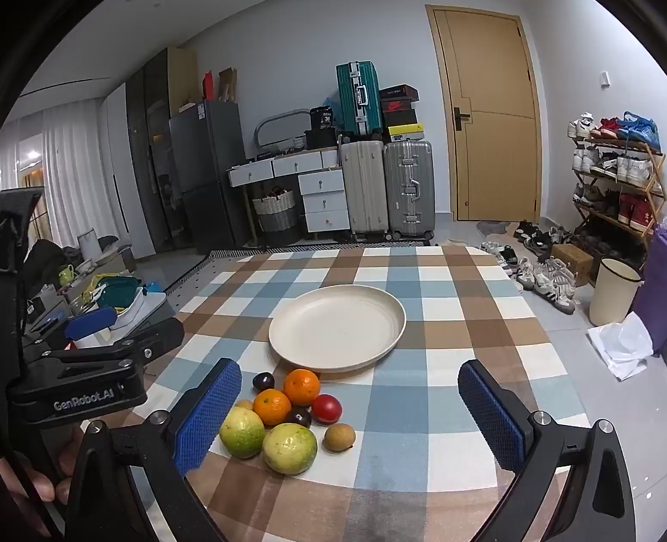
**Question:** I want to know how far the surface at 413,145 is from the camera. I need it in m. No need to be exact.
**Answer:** 1.6

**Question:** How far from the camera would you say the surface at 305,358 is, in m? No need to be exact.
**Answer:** 0.3

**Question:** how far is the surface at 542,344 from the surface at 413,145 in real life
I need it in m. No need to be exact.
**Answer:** 1.7

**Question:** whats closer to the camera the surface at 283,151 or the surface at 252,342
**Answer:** surface at 252,342

